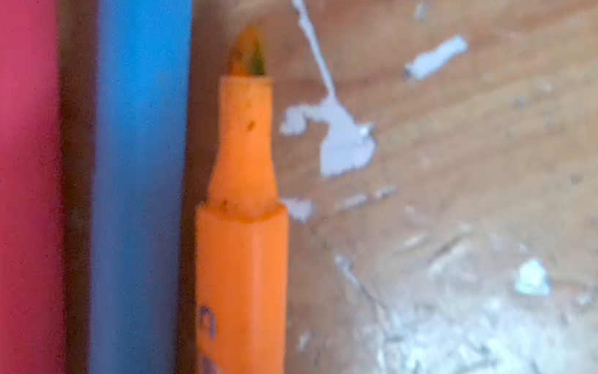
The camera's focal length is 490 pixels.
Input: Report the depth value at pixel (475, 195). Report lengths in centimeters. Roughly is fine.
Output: 10 cm
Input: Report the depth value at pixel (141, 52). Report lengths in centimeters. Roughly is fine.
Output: 7 cm
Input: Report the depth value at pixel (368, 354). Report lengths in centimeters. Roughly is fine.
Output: 10 cm
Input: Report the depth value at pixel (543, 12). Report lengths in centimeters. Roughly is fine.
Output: 9 cm
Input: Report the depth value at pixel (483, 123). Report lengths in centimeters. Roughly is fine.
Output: 9 cm
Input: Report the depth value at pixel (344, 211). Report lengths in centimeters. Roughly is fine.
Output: 9 cm
